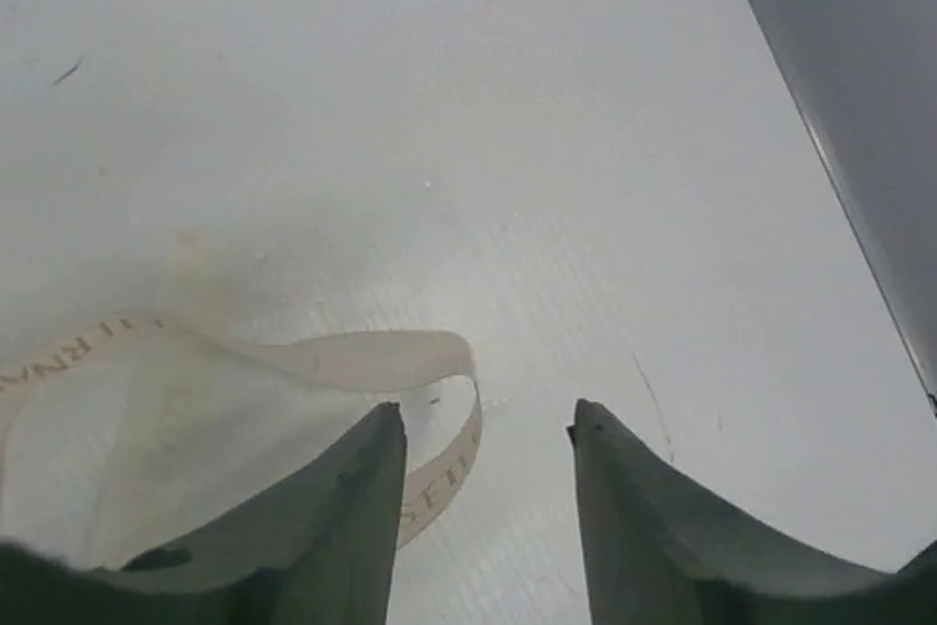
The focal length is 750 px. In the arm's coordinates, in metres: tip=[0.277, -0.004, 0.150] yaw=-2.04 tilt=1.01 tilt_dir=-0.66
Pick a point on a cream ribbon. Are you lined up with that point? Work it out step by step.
Cream ribbon: pixel (362, 361)
Going straight down, the gripper lands at: (386, 413)
Error right in the image ≈ -0.010 m
Error up in the image ≈ 0.020 m
Image right, in the arm's axes = (cos(yaw), sin(yaw)) = (cos(-2.04), sin(-2.04)) = (-0.452, -0.892)
Image up, in the arm's axes = (-sin(yaw), cos(yaw)) = (0.892, -0.452)
Move = error right · image right + error up · image up = -0.010 · (-0.452, -0.892) + 0.020 · (0.892, -0.452) = (0.022, 0.000) m
New position = tip + move = (0.277, -0.004) + (0.022, 0.000) = (0.299, -0.004) m
Length of the move = √(0.022² + 0.000²) = 0.022 m
Lined up (within 0.02 m)? 0.022 ≥ 0.02, so no
